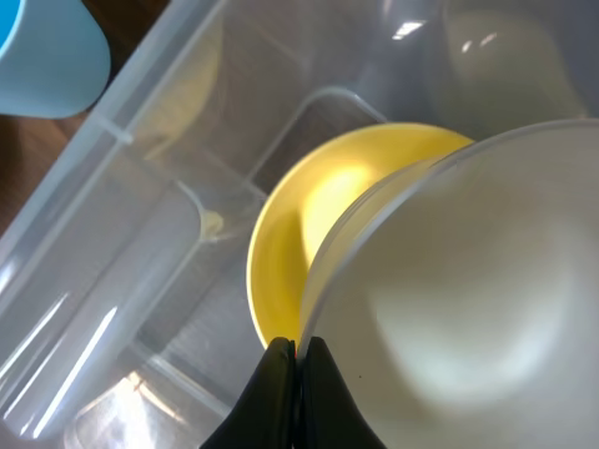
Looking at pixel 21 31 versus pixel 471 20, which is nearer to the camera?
pixel 21 31

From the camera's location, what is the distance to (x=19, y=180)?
21.0cm

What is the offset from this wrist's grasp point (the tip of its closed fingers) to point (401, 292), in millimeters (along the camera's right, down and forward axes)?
(33, -14, 29)

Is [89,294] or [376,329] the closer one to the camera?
[376,329]

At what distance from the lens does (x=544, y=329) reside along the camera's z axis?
5.07 inches

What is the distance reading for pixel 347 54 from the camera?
21.2cm

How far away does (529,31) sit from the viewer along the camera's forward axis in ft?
0.701

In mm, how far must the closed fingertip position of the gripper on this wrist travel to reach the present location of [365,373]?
39

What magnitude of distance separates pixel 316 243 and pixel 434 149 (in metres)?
0.067

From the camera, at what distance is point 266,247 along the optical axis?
0.176 m

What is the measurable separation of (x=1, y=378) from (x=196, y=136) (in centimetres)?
16.9

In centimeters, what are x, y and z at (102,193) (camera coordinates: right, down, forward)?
(-10.4, -1.6, 21.2)

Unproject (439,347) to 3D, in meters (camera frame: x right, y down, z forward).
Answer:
(0.044, 0.039, 0.128)

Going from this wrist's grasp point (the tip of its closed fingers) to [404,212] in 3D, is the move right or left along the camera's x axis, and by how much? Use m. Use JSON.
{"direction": "right", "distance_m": 0.031}

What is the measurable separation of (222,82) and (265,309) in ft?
0.394

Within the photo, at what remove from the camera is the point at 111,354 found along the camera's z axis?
8.53 inches

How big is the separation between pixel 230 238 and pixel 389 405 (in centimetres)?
12.0

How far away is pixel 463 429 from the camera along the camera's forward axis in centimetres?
12.9

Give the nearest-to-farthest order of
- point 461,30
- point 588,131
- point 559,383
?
point 588,131 → point 559,383 → point 461,30

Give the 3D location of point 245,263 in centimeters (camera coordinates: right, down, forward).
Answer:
(-2.9, 2.1, 21.6)

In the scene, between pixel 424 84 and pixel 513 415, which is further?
pixel 424 84

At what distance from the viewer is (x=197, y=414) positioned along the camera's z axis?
0.219m

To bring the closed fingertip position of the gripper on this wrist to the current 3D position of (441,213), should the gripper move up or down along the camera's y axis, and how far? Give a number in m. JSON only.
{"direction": "up", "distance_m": 0.037}

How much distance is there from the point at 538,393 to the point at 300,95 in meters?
0.167

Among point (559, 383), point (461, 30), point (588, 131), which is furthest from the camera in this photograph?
point (461, 30)

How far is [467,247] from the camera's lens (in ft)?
0.397

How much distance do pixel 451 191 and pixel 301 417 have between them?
77mm
